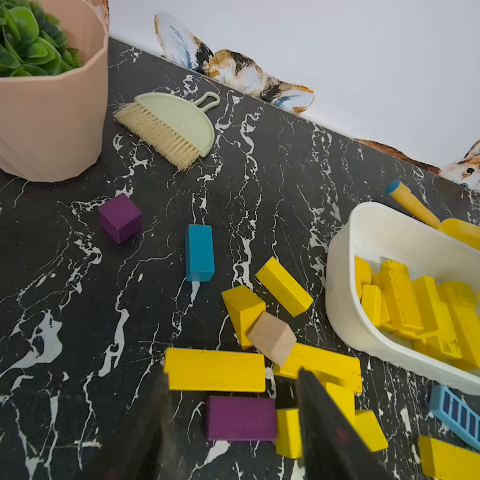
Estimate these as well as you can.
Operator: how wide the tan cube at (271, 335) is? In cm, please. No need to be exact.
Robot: It measures about 4 centimetres.
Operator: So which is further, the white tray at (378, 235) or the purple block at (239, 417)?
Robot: Looks like the white tray.
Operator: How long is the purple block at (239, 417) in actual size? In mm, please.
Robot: I'd guess 59 millimetres.
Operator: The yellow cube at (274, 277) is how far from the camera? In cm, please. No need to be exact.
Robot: I'd say 28 centimetres.
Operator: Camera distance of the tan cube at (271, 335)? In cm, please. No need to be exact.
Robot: It's 24 centimetres away.
